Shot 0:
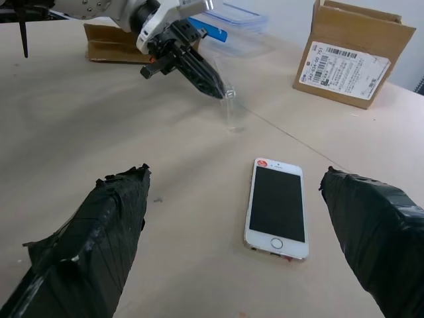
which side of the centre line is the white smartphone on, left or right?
right
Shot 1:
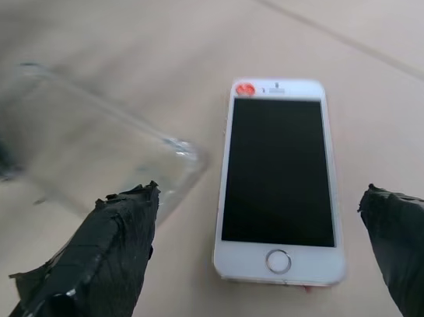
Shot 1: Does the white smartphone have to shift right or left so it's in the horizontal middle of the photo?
left
